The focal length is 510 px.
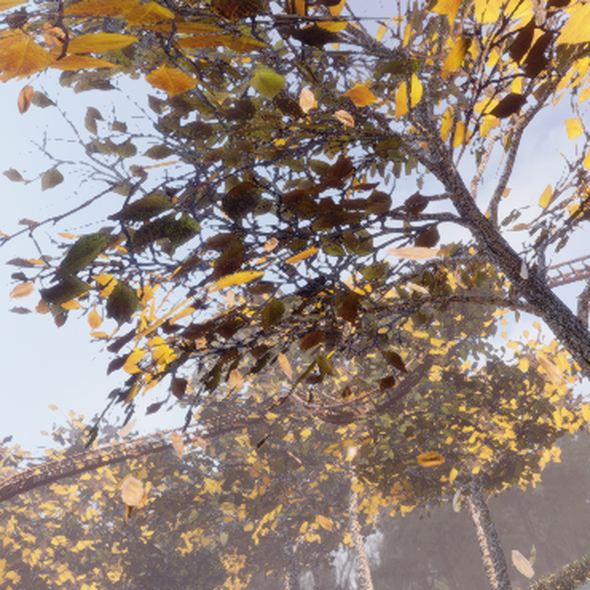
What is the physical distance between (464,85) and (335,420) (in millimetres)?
27587

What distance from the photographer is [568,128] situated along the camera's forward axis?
8.59 metres

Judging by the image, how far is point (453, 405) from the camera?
25.3 metres

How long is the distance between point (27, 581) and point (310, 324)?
228ft

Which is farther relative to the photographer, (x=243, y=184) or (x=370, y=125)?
(x=370, y=125)

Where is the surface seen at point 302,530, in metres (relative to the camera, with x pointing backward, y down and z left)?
(-53.56, 23.95, -1.19)

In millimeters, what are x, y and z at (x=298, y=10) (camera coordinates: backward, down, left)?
(-5720, -3218, -80)

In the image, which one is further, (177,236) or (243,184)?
(177,236)

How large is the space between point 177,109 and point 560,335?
5.21 metres

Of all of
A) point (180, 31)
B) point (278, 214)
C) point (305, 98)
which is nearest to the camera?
point (180, 31)

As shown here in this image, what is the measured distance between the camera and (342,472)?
5397 centimetres

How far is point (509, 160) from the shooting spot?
637 centimetres

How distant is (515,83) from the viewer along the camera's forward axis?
29.0ft

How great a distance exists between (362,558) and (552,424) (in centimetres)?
2476

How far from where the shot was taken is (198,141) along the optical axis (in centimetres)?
667

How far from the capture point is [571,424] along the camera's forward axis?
27054mm

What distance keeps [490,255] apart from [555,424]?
24720 mm

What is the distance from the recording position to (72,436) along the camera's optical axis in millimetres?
79646

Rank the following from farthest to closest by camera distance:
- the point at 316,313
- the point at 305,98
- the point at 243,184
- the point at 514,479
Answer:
1. the point at 514,479
2. the point at 316,313
3. the point at 305,98
4. the point at 243,184

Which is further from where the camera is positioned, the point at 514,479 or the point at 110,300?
the point at 514,479

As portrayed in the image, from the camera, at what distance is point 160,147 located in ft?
15.3

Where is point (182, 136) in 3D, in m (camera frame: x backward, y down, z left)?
(-6.15, -1.85, 1.24)

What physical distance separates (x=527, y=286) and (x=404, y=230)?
1989mm
